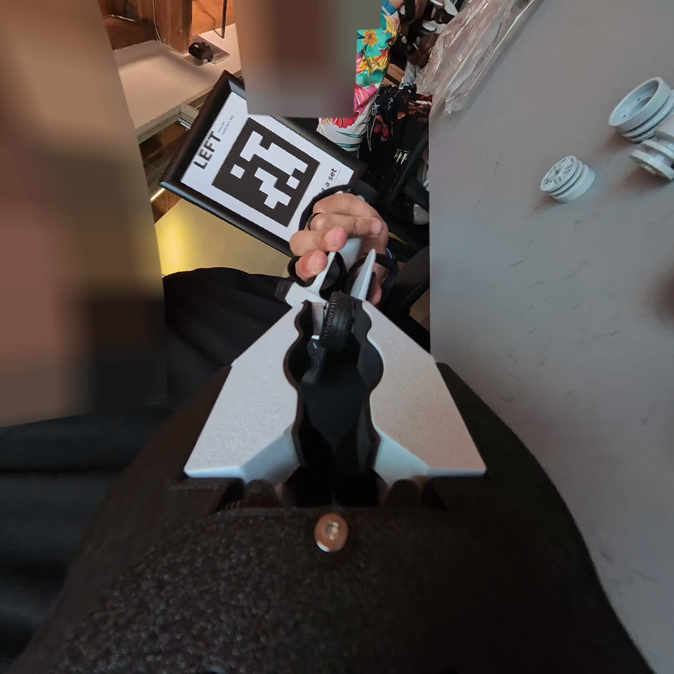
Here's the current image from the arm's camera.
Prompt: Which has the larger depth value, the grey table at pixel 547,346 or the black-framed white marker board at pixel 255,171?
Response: The black-framed white marker board.

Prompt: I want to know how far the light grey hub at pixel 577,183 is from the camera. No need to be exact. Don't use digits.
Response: Fourteen centimetres.

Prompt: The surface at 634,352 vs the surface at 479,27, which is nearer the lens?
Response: The surface at 634,352.

